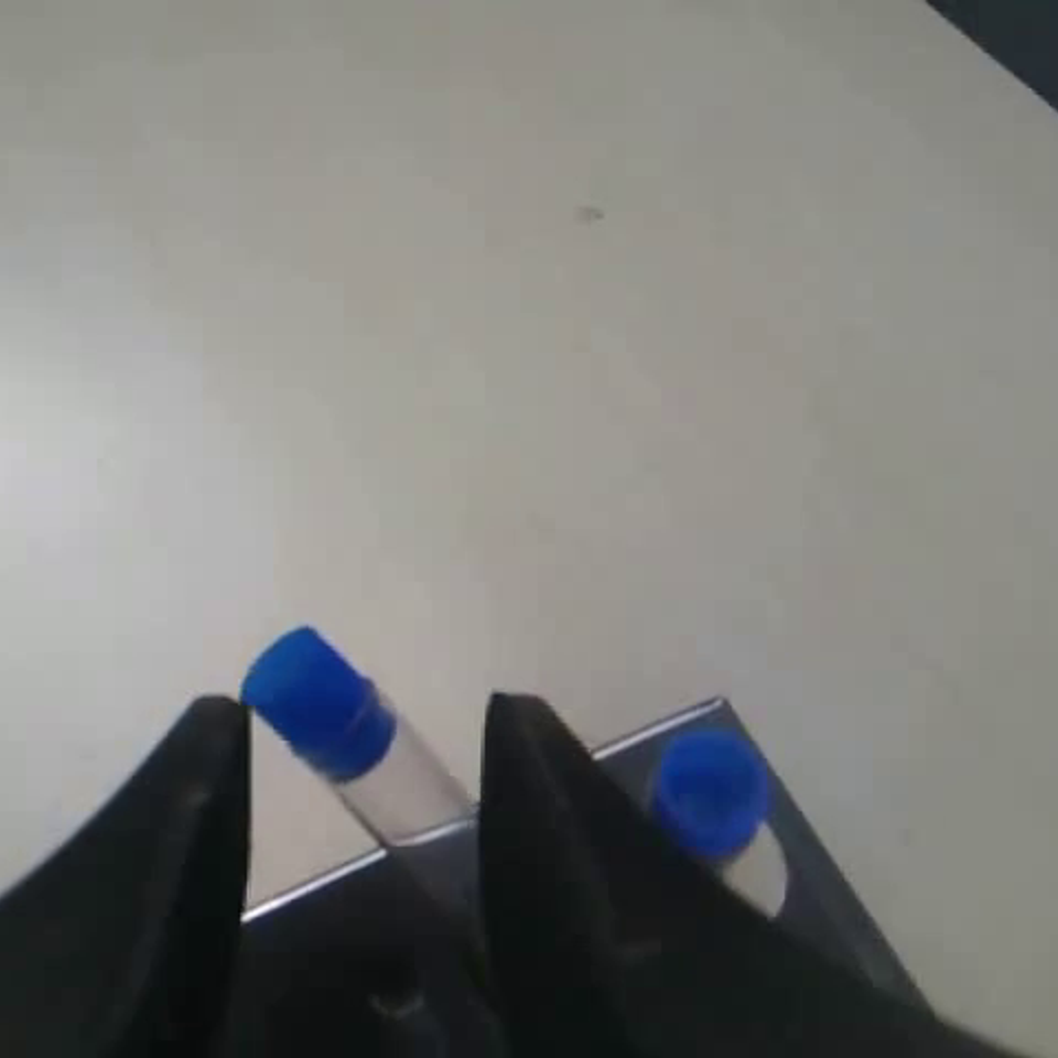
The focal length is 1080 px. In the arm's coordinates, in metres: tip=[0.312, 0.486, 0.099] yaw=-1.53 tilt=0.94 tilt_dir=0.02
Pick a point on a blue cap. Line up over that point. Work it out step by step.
Blue cap: at (307, 693)
Going straight down, the gripper lands at: (357, 853)
Error right in the picture ≈ -0.008 m
Error up in the picture ≈ 0.003 m
Picture right, in the arm's axes = (cos(yaw), sin(yaw)) = (cos(-1.53), sin(-1.53)) = (0.041, -0.999)
Picture up, in the arm's axes = (-sin(yaw), cos(yaw)) = (0.999, 0.041)
Move = error right × picture right + error up × picture up = -0.008 × (0.041, -0.999) + 0.003 × (0.999, 0.041) = (0.003, 0.008) m
New position = tip + move = (0.312, 0.486) + (0.003, 0.008) = (0.315, 0.494) m
Length of the move = √(0.003² + 0.008²) = 0.009 m
Already lined up (within 0.02 m)? 0.009 < 0.02, so yes
